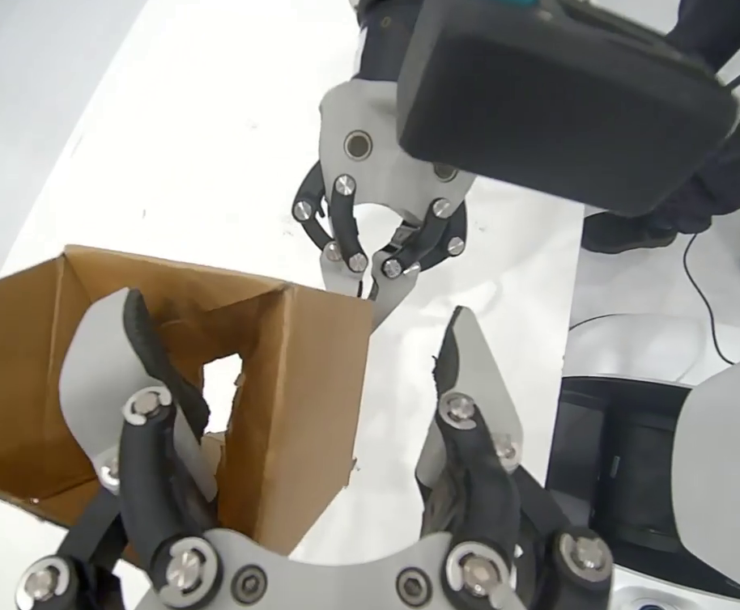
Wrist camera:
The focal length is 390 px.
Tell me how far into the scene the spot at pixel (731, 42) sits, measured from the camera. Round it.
67 centimeters

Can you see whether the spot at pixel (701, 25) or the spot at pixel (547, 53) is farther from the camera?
the spot at pixel (701, 25)

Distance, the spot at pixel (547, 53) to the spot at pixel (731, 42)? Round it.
93 centimeters

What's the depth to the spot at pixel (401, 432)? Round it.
34 centimeters

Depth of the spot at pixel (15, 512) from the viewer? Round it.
31 centimeters

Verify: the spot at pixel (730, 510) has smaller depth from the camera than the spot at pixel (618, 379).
yes

